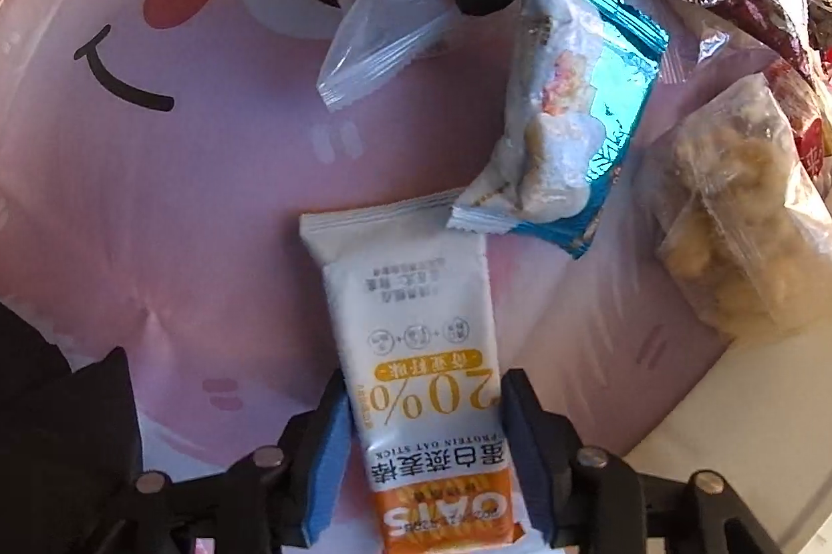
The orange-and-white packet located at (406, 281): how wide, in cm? 4.0 centimeters
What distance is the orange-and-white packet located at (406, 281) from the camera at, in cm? 10.3 centimeters
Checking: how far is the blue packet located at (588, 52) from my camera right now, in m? 0.084 meters
